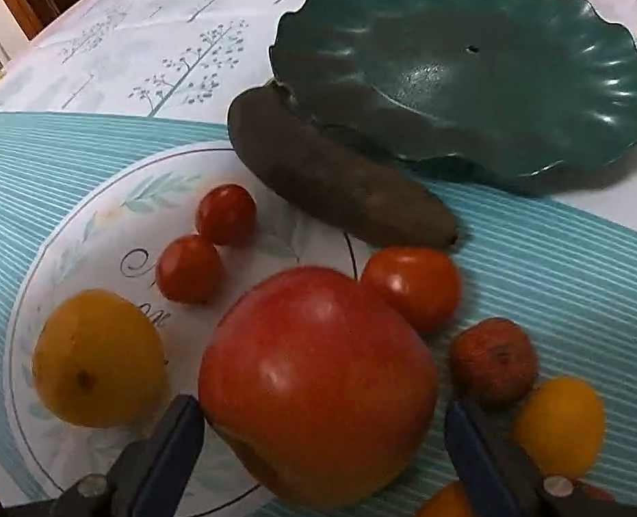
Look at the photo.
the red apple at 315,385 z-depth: 9.4 cm
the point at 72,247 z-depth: 21.3 cm
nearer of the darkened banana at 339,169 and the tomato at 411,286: The tomato
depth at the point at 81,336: 12.5 cm
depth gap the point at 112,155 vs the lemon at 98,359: 12.5 cm
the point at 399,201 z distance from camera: 15.5 cm
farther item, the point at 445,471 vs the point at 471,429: The point at 445,471
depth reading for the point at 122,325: 13.3 cm
